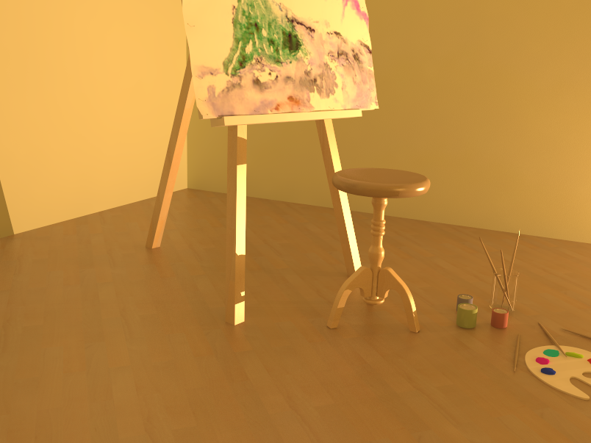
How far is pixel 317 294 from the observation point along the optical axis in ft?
8.81

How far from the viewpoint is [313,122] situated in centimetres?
420

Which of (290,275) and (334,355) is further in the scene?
(290,275)

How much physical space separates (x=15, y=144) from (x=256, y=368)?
2.03 meters

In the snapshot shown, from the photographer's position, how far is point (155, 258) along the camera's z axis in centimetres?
309

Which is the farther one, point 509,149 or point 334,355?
point 509,149

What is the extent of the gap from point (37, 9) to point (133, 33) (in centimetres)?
73

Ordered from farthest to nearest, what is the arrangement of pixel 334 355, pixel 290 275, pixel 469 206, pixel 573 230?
pixel 469 206, pixel 573 230, pixel 290 275, pixel 334 355

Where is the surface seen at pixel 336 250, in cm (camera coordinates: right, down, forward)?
(21, 15, 331)

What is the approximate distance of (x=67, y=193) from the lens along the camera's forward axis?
3.72m

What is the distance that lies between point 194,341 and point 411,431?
0.84m

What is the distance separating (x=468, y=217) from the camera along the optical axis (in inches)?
153

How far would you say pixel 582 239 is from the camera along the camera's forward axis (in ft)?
11.8

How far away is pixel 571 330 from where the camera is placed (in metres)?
2.39

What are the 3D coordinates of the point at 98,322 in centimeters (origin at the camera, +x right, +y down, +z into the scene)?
(-70, 36, 235)

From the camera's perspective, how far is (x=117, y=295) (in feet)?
8.59

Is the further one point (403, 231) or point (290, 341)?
point (403, 231)

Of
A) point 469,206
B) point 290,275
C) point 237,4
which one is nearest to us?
point 237,4

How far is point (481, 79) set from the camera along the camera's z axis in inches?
145

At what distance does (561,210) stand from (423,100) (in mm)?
1018

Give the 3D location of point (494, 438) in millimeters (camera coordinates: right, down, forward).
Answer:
(518, 567, 1682)

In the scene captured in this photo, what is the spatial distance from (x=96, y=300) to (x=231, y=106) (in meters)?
0.94

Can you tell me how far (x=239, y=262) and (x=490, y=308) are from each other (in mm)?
1025
